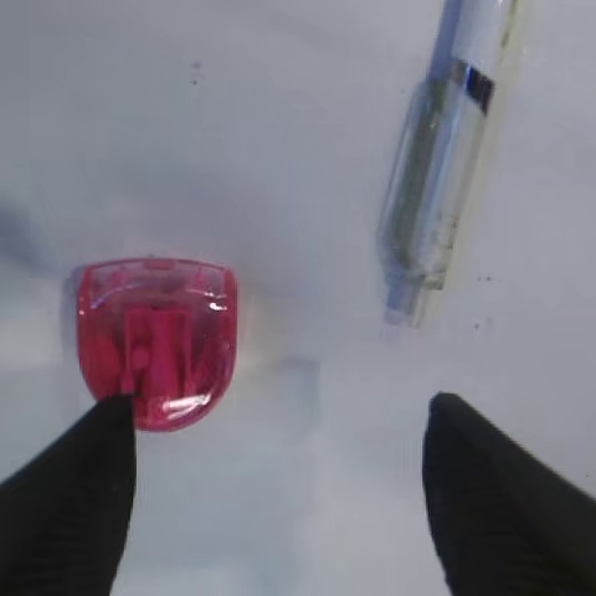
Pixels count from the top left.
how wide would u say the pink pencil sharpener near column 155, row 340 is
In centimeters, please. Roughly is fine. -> 4 centimeters.
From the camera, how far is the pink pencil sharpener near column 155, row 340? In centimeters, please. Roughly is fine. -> 14 centimeters.
